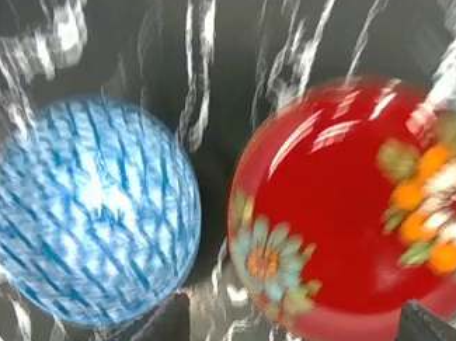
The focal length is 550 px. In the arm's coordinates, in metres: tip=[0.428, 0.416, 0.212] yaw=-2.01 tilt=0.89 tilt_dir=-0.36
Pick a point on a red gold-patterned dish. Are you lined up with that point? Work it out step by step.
Red gold-patterned dish: pixel (359, 211)
Spot straight below the gripper: (322, 275)
Offset right in the picture ≈ 0.024 m
Offset up in the picture ≈ 0.039 m
Picture right, in the arm's axes = (cos(yaw), sin(yaw)) = (cos(-2.01), sin(-2.01)) = (-0.425, -0.905)
Picture up, in the arm's axes = (-sin(yaw), cos(yaw)) = (0.905, -0.425)
Move = offset right × picture right + offset up × picture up = 0.024 × (-0.425, -0.905) + 0.039 × (0.905, -0.425) = (0.025, -0.038) m
Goal = tip + move = (0.428, 0.416) + (0.025, -0.038) = (0.453, 0.378) m
Distance to move = √(0.025² + (-0.038)²) = 0.045 m
Lined up (within 0.02 m)? 0.045 ≥ 0.02, so no
